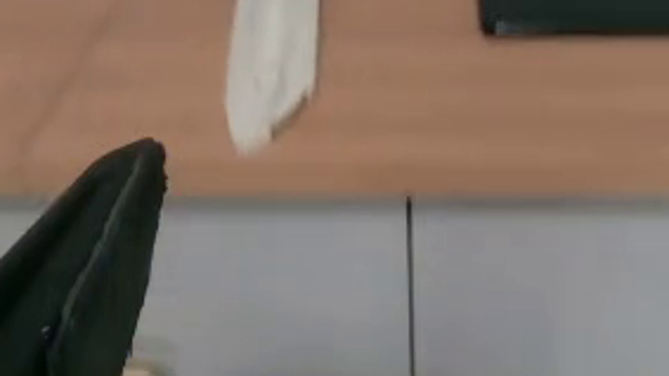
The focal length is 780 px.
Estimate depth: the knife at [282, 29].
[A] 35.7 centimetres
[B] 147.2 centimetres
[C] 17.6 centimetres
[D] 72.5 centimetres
A
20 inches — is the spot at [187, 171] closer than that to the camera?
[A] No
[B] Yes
B
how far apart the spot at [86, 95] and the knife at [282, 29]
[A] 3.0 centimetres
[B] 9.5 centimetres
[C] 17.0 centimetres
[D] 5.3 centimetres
B
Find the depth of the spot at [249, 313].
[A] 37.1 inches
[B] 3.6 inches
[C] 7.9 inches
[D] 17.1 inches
D
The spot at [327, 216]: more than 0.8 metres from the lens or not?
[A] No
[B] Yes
A
